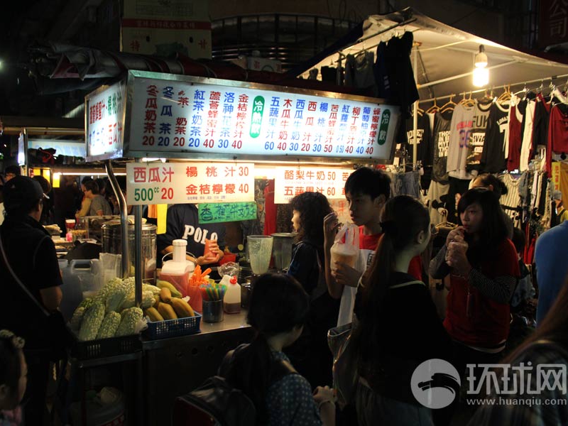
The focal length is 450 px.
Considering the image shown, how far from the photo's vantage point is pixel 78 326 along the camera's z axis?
3103mm

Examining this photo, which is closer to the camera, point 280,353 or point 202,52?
point 280,353

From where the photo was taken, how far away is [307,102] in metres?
3.88

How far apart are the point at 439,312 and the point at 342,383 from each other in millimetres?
4486

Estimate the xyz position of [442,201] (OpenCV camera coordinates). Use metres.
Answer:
(2.78, -0.21, 7.88)

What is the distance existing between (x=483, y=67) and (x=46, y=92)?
5268 millimetres

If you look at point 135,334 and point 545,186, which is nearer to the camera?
point 135,334

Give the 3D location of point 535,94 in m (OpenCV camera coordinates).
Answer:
(3.88, -1.82, 6.91)

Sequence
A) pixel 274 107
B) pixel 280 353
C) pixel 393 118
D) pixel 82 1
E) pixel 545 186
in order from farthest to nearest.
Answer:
pixel 82 1, pixel 545 186, pixel 393 118, pixel 274 107, pixel 280 353

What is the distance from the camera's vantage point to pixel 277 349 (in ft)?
6.51

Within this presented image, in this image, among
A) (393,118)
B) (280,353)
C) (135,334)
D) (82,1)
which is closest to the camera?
(280,353)

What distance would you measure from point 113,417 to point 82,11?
1528 cm

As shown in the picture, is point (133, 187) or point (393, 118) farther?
point (393, 118)

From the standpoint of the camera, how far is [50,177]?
7.40m

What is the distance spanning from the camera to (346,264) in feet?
9.14

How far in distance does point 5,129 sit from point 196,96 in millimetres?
5472

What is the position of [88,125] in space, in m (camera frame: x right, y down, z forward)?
(-1.74, -0.78, 3.98)

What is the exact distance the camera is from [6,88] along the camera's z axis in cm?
2862

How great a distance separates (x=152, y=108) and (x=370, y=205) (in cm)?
166

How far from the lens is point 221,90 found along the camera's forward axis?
343 cm

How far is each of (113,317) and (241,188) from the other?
144 cm

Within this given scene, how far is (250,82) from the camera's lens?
3549mm

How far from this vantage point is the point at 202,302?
3.56 meters
